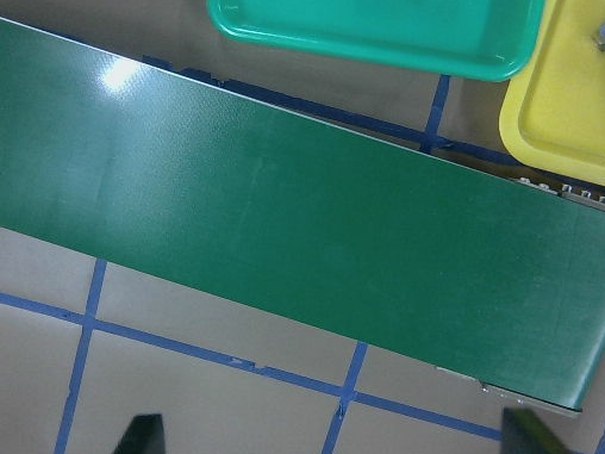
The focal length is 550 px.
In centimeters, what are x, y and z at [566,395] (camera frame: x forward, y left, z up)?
(42.5, -20.0, -12.7)

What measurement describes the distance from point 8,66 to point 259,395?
13.42 inches

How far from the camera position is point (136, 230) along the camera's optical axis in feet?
1.353

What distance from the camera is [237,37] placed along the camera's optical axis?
16.90 inches

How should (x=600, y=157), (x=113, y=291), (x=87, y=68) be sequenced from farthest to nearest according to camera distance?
(x=113, y=291) > (x=600, y=157) > (x=87, y=68)

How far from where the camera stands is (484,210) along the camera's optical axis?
0.402 metres

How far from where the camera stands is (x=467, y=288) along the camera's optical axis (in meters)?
0.413

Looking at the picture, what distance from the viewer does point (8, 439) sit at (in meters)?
0.528

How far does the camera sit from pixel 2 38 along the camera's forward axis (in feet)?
1.283

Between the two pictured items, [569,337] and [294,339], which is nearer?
[569,337]

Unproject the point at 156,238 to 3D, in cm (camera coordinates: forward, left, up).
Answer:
(41.3, 10.9, -0.9)

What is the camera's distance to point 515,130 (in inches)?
17.03

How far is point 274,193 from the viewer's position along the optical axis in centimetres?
40.5

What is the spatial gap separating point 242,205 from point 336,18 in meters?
0.173

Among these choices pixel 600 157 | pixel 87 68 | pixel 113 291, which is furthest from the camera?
pixel 113 291

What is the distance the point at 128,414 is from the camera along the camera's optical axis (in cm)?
51.8

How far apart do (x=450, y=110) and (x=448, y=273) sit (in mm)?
141

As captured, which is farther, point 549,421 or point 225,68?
point 549,421

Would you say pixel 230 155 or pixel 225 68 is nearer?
pixel 230 155

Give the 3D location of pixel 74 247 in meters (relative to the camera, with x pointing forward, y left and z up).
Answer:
(0.415, 0.172, -0.015)

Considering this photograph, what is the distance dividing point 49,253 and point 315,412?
0.281 metres

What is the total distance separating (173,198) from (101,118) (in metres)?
0.077

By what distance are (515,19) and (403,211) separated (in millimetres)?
175
